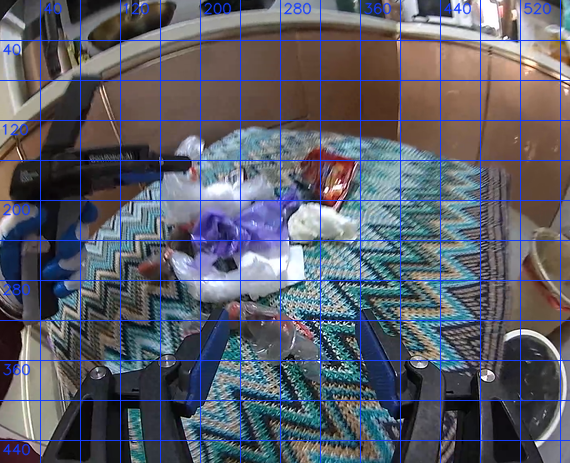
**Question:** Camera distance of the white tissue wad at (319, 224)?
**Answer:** The camera depth at the white tissue wad at (319, 224) is 25.3 cm.

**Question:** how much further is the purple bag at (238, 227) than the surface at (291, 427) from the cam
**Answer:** Subtracting the depth of the surface at (291, 427) from that of the purple bag at (238, 227) gives 10.1 cm.

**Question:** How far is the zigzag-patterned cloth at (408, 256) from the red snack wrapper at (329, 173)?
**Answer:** Straight-line distance, the zigzag-patterned cloth at (408, 256) to the red snack wrapper at (329, 173): 14.4 cm.

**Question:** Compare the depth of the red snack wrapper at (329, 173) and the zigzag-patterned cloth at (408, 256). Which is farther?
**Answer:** Measured from the camera, the farther of the red snack wrapper at (329, 173) and the zigzag-patterned cloth at (408, 256) is the red snack wrapper.

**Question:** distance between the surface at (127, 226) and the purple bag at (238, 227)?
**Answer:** From the surface at (127, 226) to the purple bag at (238, 227) it is 25.9 cm.

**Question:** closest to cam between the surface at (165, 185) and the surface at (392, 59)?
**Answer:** Depth-wise, of the surface at (165, 185) and the surface at (392, 59), the nearer is the surface at (165, 185).

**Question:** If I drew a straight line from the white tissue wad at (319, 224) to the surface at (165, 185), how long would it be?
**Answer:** Straight-line distance, the white tissue wad at (319, 224) to the surface at (165, 185): 17.1 cm.

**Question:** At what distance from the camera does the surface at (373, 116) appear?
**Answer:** The photo places the surface at (373, 116) at a depth of 98.4 cm.

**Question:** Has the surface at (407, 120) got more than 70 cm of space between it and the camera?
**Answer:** yes

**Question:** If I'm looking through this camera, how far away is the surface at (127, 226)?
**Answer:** Measured from the camera, the surface at (127, 226) is 36.1 cm away.

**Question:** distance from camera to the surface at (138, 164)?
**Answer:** The depth of the surface at (138, 164) is 16.4 cm.

